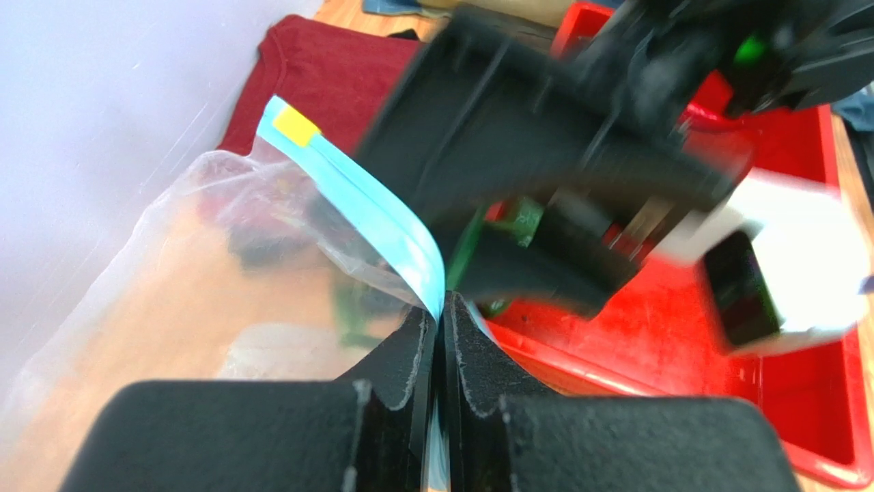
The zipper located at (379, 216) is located 4.0 centimeters from the end effector's fingertips.
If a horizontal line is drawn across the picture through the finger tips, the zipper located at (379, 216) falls above it.
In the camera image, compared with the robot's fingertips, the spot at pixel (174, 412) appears lower.
